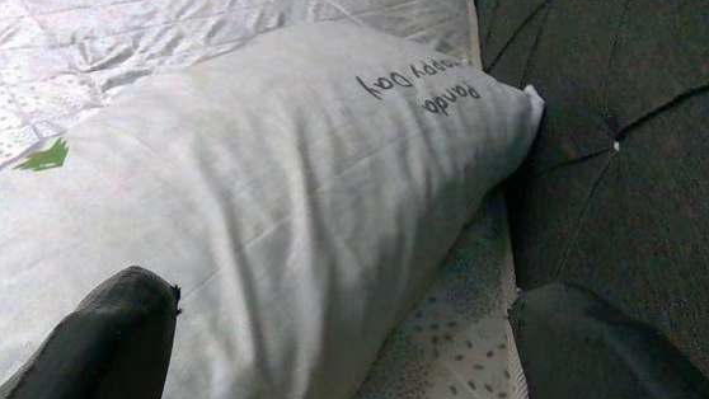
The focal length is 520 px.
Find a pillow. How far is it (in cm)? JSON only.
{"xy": [296, 177], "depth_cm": 35.8}
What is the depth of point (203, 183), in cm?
34.1
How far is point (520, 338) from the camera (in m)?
0.101
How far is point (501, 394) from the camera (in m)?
0.437
